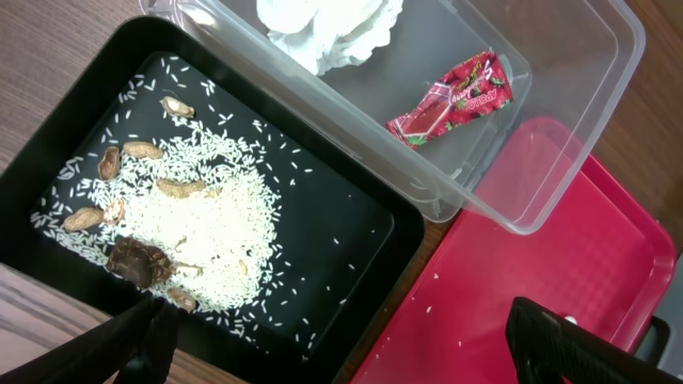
By my estimate, the point at (31,90) is 24.4 cm from the camera.
Ranking the point at (73,148) and the point at (348,337) by depth, the farther comes out as the point at (348,337).
The point at (380,262) sits deeper in the scene than the point at (243,54), by 5.9 cm.
A straight line from the point at (380,262) to the point at (31,90) would be 30.0 cm long.
Measured from the camera, the point at (142,192) is 26.5 cm away.
